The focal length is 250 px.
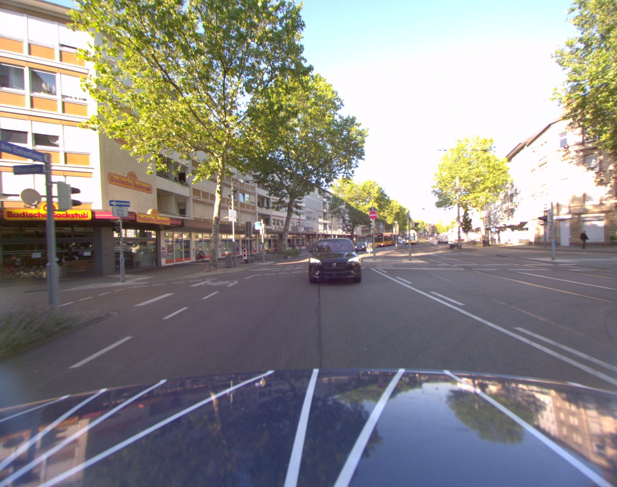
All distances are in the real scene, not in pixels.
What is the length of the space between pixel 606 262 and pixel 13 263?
1308 inches

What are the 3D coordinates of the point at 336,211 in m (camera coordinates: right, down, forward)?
(6.62, -7.50, 59.46)

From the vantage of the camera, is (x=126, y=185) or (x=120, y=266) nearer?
(x=126, y=185)

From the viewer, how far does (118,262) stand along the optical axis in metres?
18.4

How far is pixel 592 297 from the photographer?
658 centimetres

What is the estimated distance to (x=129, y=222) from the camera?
1446 cm

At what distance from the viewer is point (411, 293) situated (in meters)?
7.48

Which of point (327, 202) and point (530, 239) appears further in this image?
point (327, 202)

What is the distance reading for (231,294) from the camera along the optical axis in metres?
8.47

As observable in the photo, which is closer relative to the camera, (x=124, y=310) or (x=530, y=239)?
(x=124, y=310)

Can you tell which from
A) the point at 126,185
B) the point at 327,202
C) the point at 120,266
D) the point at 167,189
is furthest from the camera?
the point at 327,202

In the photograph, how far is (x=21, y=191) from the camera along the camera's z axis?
13.7 m

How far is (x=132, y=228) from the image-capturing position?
16454mm

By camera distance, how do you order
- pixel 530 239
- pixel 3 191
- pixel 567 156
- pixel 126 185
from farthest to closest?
1. pixel 530 239
2. pixel 567 156
3. pixel 126 185
4. pixel 3 191

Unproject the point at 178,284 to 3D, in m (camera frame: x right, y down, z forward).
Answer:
(-5.85, 1.85, 11.66)

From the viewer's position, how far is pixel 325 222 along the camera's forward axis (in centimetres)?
6534

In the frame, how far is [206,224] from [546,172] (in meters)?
41.5

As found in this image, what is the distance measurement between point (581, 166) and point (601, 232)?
760 cm

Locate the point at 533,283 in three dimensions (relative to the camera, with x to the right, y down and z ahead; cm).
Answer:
(786, 140, 862)

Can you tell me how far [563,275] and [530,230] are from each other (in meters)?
35.5

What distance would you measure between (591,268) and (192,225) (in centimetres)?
2412

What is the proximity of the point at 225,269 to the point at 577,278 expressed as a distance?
1734 cm

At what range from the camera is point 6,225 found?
12419 millimetres
